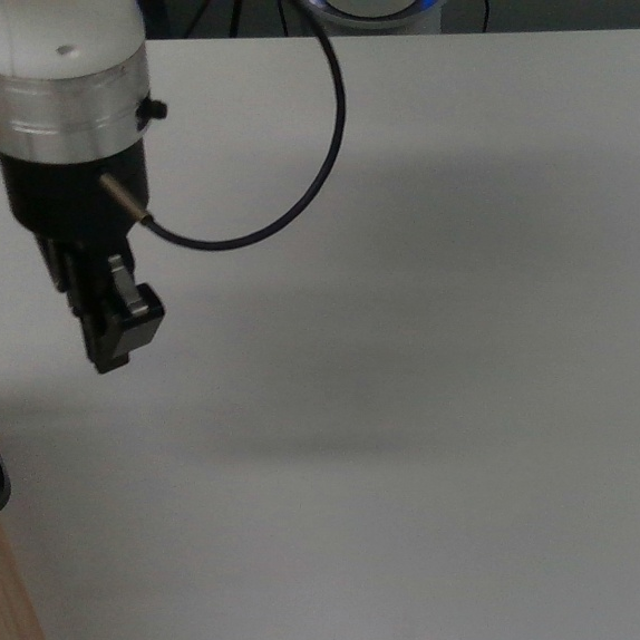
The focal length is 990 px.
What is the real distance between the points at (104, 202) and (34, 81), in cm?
8.0
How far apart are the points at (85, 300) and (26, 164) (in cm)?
9.9
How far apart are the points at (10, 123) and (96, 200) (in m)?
0.059
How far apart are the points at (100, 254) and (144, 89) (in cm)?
9.7
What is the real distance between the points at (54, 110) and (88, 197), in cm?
5.8
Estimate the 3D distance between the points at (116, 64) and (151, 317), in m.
0.147
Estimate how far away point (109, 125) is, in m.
0.490
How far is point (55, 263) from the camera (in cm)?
59.4
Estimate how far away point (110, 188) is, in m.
0.524
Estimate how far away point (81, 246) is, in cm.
55.8
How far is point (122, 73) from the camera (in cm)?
47.8
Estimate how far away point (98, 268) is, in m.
0.552
